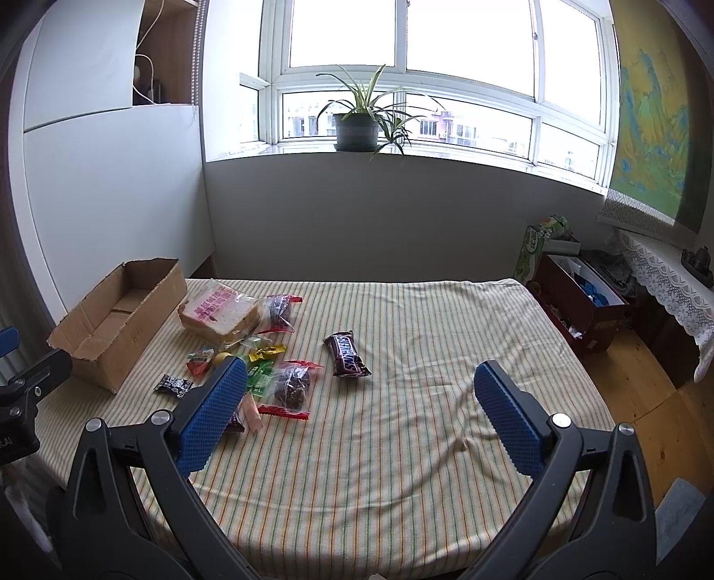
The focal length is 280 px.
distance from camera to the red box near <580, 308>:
22.4 inches
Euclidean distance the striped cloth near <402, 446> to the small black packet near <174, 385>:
10.2 inches
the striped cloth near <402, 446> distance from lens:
8.7 inches
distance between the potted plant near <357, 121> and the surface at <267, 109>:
34.6 inches
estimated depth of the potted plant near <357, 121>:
27.2 inches
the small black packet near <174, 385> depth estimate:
9.8 inches
